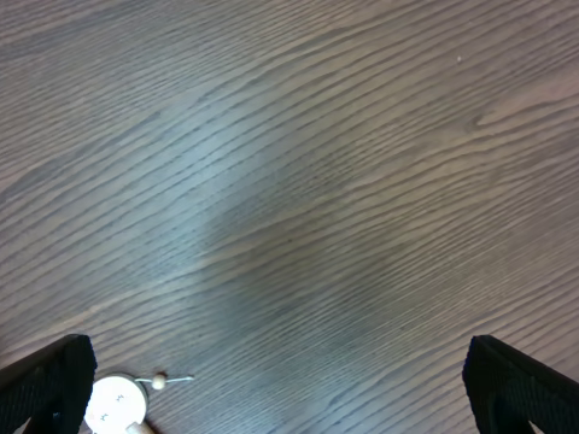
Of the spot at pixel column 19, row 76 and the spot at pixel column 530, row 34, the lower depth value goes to the spot at pixel column 19, row 76.
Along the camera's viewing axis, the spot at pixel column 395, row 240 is 34.6 cm out.
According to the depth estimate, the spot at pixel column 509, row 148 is 35.8 cm from the camera.
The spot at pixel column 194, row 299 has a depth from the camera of 32.3 cm.
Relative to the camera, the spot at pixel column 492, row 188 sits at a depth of 35.7 cm.
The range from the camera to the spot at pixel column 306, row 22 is 32.6 cm.
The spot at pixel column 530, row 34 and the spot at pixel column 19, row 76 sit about 43.4 cm from each other.
